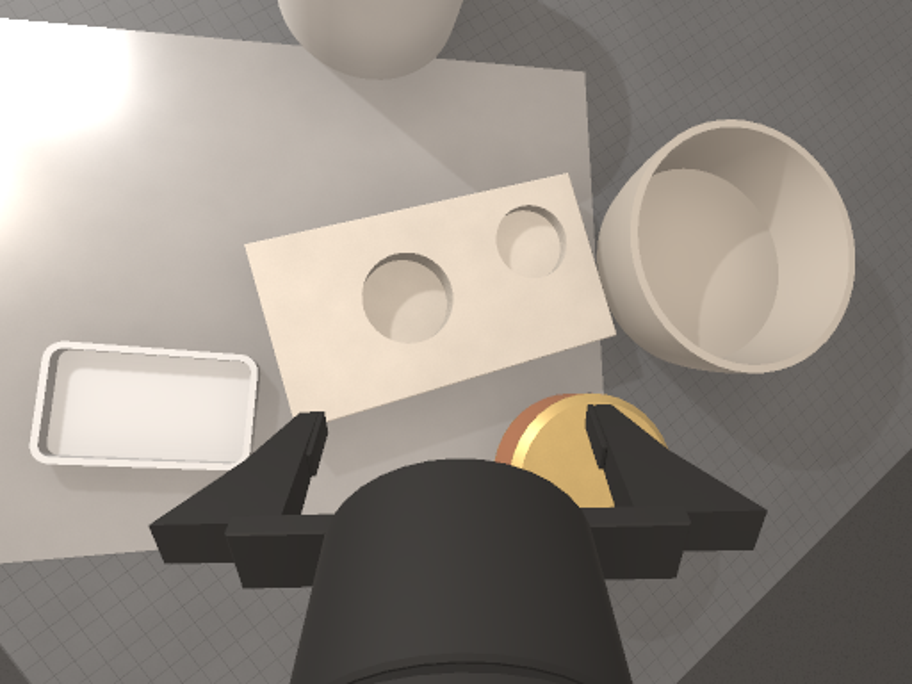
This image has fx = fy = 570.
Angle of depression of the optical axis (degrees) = 77
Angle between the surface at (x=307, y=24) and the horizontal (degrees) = 89
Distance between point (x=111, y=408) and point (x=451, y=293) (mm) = 163
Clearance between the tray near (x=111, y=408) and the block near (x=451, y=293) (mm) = 10
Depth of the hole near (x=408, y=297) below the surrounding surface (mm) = 16
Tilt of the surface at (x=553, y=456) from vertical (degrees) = 90
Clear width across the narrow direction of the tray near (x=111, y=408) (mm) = 46
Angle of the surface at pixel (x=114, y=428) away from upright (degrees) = 90
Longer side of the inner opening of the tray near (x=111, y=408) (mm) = 82
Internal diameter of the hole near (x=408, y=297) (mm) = 44
